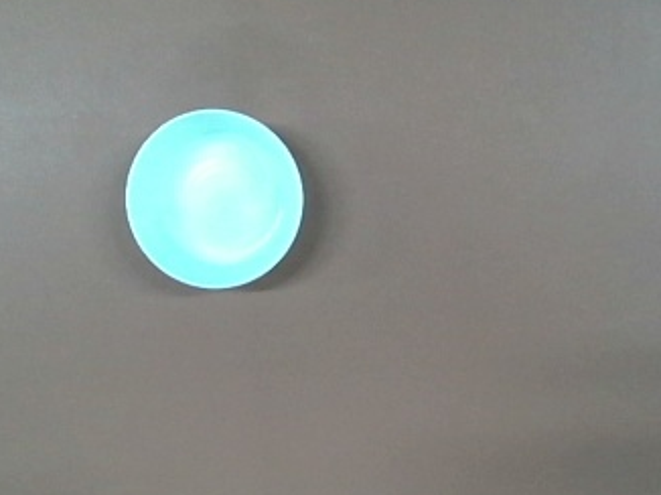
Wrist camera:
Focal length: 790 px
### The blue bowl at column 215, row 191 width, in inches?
4.8

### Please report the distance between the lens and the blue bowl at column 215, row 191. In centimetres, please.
56.5

